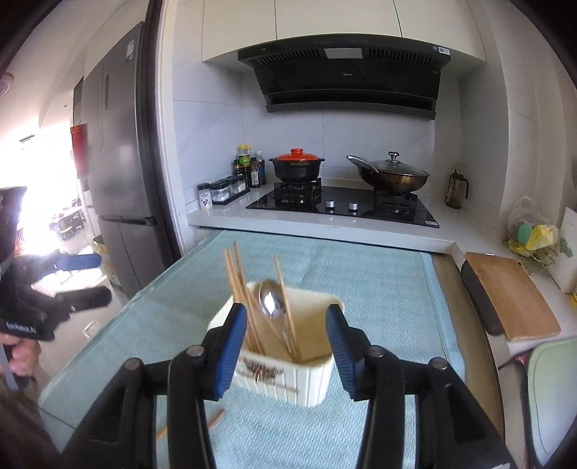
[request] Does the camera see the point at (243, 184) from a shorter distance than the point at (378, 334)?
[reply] No.
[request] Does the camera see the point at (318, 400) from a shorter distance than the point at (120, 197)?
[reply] Yes.
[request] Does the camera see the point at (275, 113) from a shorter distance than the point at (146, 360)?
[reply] No.
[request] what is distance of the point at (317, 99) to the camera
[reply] 92 centimeters.
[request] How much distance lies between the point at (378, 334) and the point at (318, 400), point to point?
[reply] 19 centimeters.
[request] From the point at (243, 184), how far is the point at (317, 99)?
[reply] 60 centimeters.
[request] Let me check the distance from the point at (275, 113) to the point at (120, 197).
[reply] 100 centimeters.
